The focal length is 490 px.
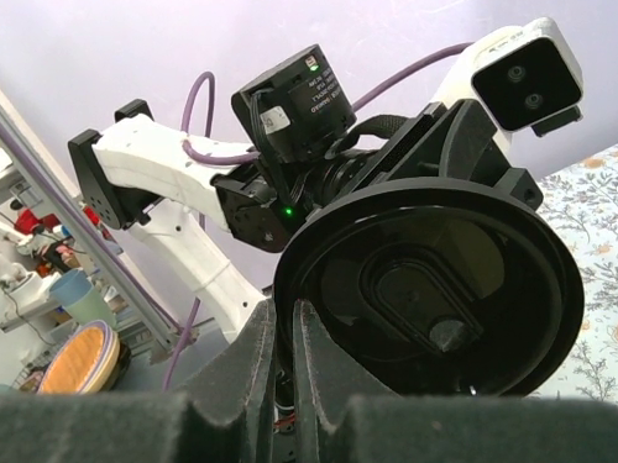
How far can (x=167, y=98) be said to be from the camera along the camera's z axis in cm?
77.9

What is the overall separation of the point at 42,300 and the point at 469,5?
1.29m

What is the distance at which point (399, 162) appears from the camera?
23.0 centimetres

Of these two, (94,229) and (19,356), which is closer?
(94,229)

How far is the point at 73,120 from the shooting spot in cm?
77.8

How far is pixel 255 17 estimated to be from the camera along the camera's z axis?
29.30 inches

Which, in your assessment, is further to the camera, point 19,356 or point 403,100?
point 19,356

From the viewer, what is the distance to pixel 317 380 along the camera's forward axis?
0.08 meters

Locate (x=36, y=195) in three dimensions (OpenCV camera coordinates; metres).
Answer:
(-0.537, -0.071, 0.934)

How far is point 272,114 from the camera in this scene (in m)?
0.29

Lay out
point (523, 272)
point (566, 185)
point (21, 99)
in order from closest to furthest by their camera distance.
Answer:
point (523, 272) < point (21, 99) < point (566, 185)

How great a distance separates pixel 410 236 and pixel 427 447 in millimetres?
112

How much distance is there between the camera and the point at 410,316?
0.508 ft

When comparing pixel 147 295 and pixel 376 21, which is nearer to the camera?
pixel 376 21

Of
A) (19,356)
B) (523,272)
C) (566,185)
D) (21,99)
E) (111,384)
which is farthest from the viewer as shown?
(19,356)

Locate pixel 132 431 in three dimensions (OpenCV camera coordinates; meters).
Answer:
(-0.013, 0.015, 0.036)

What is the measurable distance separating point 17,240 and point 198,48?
3.208 feet

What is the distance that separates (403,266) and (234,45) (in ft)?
2.28

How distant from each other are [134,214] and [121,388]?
0.51 meters

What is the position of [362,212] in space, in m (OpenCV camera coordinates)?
(0.014, -0.005, 0.129)

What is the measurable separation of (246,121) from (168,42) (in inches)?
19.90

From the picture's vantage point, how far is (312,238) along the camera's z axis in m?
0.13

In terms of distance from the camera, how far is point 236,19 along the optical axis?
0.74 m
